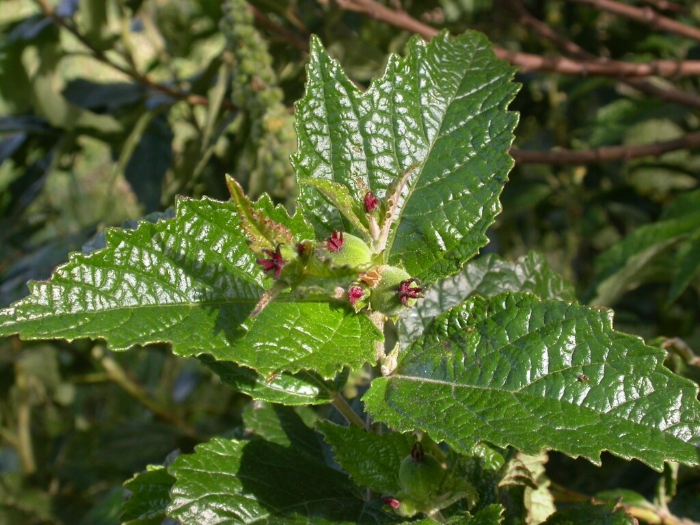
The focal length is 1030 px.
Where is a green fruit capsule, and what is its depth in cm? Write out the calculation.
Position in the image: (420, 473)
Endpoints: (418, 442), (421, 500)
Size in the image = √((421 − 418)² + (500 − 442)²) = 58 px
Real size ≈ 1.4 cm
Distance = focal length × real size / size in the image = 1030 × 1.4 / 58 = 24.9 cm
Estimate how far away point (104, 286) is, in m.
0.247
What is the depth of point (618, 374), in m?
0.244
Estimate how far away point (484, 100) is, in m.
0.272
